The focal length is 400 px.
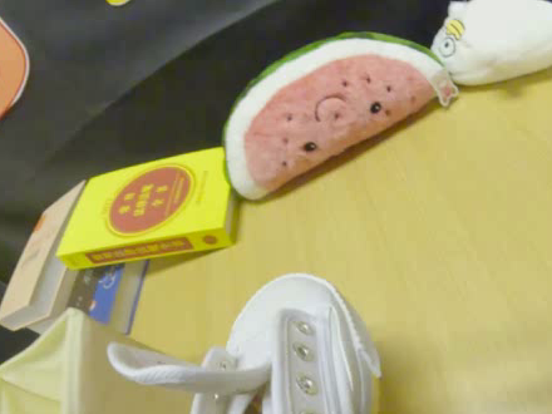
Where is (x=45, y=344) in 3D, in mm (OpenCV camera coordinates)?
(-214, 124, 299)

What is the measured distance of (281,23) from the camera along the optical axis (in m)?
0.64

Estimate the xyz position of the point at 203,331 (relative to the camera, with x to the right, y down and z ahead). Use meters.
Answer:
(-0.086, 0.156, 0.432)

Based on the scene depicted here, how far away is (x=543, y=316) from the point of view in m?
0.23

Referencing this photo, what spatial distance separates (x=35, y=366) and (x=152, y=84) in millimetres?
563

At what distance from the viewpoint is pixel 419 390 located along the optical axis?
0.25 metres

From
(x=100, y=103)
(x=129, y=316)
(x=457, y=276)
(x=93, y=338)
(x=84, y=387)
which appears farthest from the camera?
(x=100, y=103)

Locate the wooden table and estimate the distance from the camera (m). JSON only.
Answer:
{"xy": [522, 321], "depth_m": 0.237}

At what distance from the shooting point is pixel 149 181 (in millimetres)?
572

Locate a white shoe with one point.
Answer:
[296, 384]

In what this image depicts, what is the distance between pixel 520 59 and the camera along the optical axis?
384 mm

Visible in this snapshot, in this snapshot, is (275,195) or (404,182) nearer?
(404,182)

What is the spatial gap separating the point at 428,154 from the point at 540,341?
283 mm

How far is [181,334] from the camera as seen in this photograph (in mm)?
451

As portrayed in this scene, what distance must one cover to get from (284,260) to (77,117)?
1.852 feet

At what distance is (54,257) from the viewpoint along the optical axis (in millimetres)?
573

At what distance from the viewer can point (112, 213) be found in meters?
0.55

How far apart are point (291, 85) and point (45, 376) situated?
436 mm

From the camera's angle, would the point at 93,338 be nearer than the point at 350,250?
Yes
